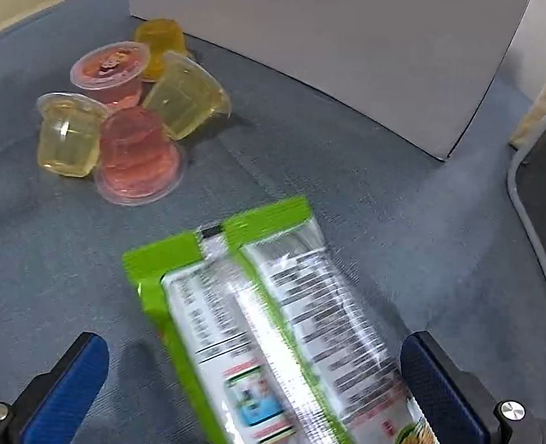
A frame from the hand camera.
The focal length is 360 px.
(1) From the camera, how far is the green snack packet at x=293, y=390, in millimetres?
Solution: 102 mm
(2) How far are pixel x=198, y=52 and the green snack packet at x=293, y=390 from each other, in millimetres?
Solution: 222 mm
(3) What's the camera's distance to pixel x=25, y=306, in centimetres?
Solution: 12.3 cm
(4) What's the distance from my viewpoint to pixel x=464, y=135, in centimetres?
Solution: 20.7 cm
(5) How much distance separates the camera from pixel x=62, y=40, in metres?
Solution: 0.240 m
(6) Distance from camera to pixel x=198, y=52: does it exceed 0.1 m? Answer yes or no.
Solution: yes
